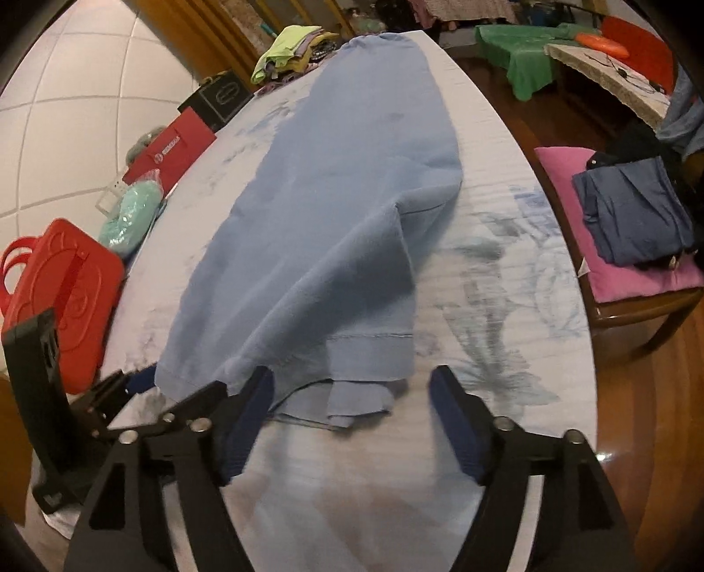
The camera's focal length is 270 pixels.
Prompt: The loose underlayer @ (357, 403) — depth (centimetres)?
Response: about 12.7 cm

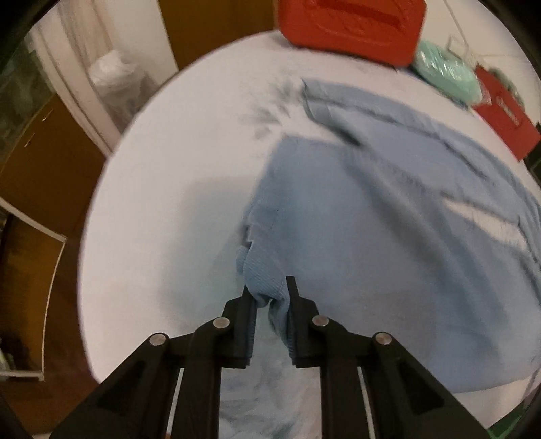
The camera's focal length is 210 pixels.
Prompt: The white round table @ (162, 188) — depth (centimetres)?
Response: about 19.4 cm

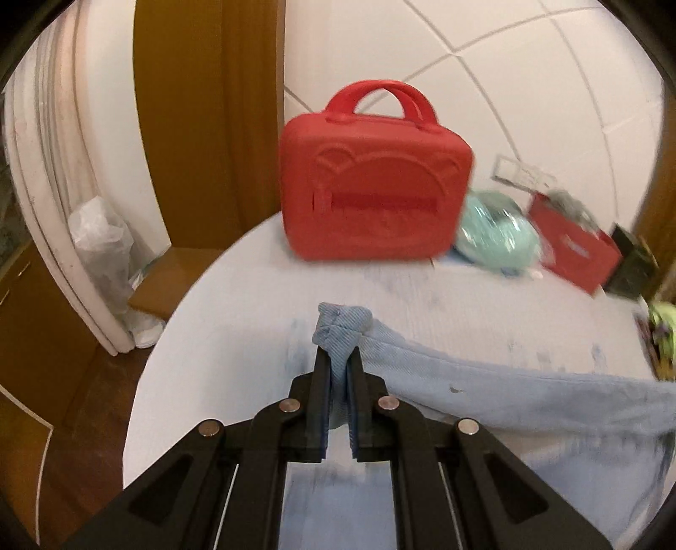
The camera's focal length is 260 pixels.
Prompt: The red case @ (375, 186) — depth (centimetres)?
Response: about 34.6 cm

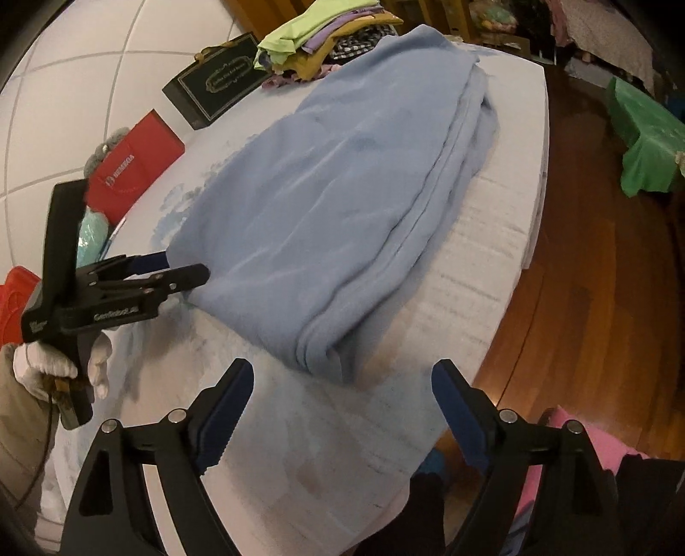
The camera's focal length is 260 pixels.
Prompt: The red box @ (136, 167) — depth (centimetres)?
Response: about 43.3 cm

